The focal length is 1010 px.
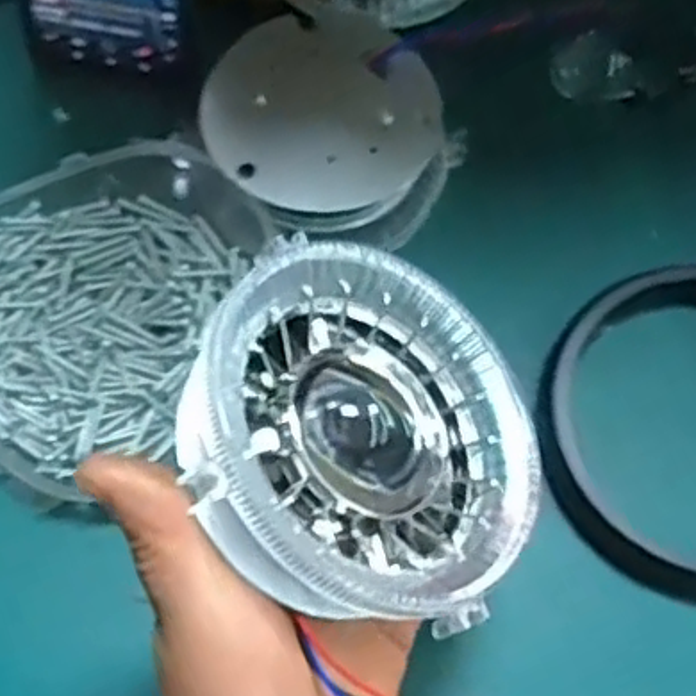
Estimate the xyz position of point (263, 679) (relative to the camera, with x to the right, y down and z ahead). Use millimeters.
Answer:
(-23, 91, 270)

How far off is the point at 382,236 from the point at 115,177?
0.119 metres

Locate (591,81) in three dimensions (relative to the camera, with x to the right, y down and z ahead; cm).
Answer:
(11.1, -12.1, 48.7)

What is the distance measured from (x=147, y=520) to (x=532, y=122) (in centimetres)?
30.5

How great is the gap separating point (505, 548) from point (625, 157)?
250 millimetres

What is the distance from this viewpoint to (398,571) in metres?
0.285

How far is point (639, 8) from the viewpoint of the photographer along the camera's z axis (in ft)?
1.583

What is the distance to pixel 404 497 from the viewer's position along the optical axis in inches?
11.77

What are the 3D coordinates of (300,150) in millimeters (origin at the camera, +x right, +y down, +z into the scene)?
(-20, -81, 423)

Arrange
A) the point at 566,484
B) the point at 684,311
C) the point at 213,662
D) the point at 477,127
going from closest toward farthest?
the point at 213,662, the point at 566,484, the point at 684,311, the point at 477,127

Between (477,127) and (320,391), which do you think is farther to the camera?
(477,127)

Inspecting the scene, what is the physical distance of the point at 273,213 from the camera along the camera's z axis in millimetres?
415

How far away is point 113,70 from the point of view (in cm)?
46.7

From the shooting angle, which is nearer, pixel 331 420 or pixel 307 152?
pixel 331 420

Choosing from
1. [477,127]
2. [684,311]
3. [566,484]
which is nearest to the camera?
[566,484]

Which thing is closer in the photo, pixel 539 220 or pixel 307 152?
pixel 307 152

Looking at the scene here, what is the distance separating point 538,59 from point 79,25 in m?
0.209

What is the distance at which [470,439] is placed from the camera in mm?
326

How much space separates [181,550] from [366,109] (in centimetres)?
23.7

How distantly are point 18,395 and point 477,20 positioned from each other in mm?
269

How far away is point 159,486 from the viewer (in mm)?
258

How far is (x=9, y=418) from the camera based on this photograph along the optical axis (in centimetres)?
39.1

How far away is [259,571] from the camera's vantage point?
0.279 metres
